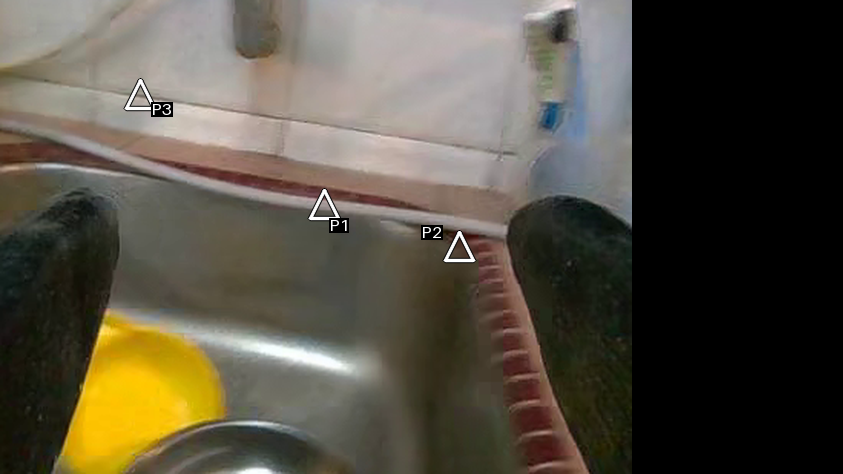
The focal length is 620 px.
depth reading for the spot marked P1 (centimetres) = 47.8
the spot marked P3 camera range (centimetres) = 55.6
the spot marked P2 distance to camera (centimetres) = 44.4
